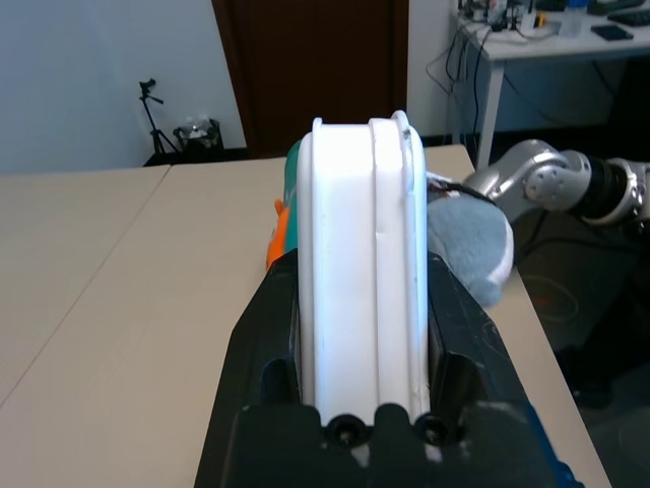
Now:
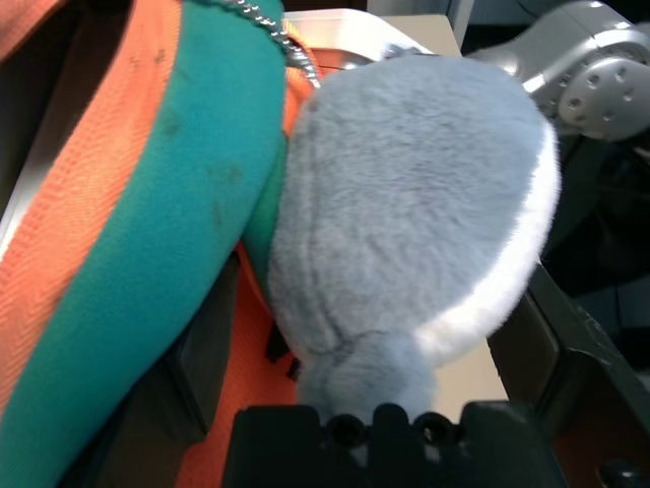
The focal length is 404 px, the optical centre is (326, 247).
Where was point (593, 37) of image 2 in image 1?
[533, 157]
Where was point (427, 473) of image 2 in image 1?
on the gripper
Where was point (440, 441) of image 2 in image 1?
on the gripper
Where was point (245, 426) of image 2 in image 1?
on the gripper
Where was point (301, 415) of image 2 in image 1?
on the gripper
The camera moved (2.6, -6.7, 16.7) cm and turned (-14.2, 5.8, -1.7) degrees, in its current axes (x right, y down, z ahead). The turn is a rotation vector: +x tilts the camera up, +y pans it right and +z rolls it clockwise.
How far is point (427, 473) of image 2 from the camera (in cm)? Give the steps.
In image 1: it moves with the camera, so can't triangulate
Estimated depth ~ 5.8 cm
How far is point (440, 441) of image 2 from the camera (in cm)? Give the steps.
In image 1: it moves with the camera, so can't triangulate
Estimated depth ~ 6.4 cm
